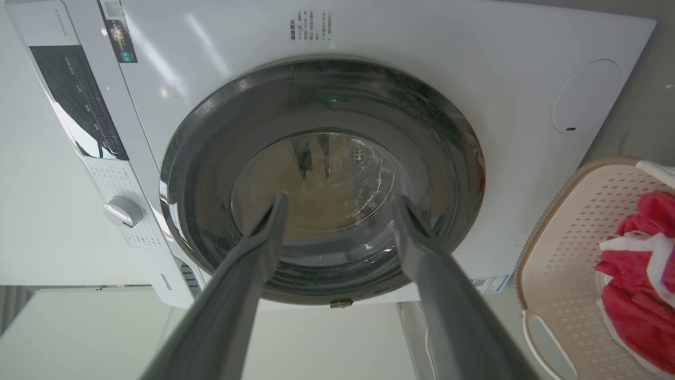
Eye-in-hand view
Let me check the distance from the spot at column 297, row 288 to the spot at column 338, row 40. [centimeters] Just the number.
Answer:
44.5
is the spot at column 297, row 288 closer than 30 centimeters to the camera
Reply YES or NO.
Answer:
NO.
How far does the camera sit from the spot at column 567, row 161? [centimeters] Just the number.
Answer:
44.8
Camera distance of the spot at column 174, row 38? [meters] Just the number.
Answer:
0.287
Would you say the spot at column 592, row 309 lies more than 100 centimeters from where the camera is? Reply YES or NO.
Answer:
NO.
